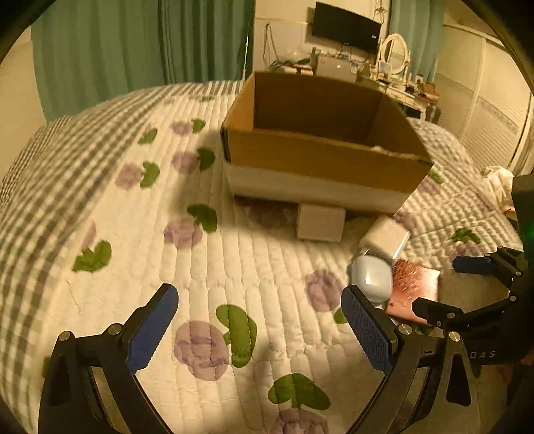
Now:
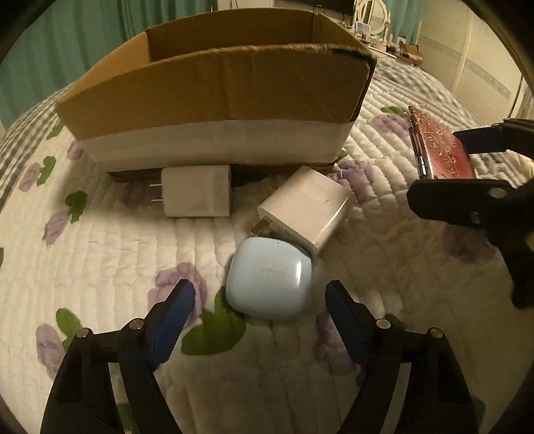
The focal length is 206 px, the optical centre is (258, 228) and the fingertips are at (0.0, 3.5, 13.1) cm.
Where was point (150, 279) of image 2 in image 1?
[301, 280]
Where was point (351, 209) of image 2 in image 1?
[405, 242]
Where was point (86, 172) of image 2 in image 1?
[202, 187]
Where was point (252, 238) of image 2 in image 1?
[362, 257]
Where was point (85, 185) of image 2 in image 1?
[206, 199]
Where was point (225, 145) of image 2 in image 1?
[338, 195]
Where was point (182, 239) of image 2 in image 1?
[313, 255]
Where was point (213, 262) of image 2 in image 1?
[338, 270]
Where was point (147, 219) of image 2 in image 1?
[283, 238]
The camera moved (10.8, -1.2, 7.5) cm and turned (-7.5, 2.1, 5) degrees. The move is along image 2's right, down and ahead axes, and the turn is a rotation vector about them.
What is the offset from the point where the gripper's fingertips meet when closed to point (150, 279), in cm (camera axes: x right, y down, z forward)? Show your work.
In image 1: (301, 280)
Lens distortion: too large to triangulate
Depth ≈ 11.9 cm
Right of the camera ≈ -7.1 cm
Down from the camera ≈ 3.3 cm
Offset = (right, down, depth) - fingertips = (-7.1, 3.3, 11.9) - (0.0, 3.5, 13.1) = (-7.1, -0.2, -1.2) cm
Would closing now pinch that exact spot? no
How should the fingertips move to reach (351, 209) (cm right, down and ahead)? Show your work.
In image 1: (405, 242)
Lens distortion: too large to triangulate
Depth ≈ 14.4 cm
Right of the camera ≈ 7.0 cm
Down from the camera ≈ -1.4 cm
Offset = (right, down, depth) - fingertips = (7.0, -1.4, 14.4) - (0.0, 3.5, 13.1) = (7.0, -4.9, 1.3) cm
Would closing now pinch that exact spot? no
